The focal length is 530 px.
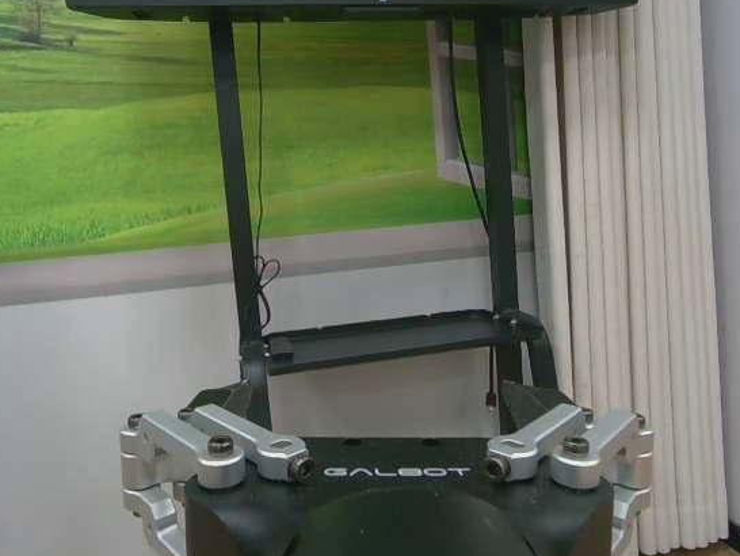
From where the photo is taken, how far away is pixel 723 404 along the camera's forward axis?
1206 millimetres

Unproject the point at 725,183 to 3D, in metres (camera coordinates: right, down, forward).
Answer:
(0.744, -0.198, 1.124)

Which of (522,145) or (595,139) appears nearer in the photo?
(595,139)

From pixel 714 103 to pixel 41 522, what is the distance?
165.4cm

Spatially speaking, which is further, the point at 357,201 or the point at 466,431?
the point at 466,431

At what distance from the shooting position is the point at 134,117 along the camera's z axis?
3.387ft

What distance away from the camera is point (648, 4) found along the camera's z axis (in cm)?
106.5

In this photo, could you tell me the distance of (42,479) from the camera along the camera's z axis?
1072mm

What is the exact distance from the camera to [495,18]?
1021 millimetres

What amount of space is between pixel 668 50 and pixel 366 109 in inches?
24.47

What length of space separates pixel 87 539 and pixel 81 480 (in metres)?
0.129

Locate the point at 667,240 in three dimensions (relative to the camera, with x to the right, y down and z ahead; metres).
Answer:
(0.619, -0.078, 1.118)

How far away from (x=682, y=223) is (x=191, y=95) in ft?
3.425

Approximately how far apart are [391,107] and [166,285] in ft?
1.973

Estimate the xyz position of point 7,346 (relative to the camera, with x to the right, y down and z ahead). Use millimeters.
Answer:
(-724, 137, 1032)

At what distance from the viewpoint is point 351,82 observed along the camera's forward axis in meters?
1.107

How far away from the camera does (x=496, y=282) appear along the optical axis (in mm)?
1100

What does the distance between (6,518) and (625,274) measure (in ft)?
4.511

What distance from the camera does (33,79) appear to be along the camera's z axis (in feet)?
3.249

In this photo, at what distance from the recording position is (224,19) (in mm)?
873

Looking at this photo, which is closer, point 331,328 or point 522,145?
point 331,328
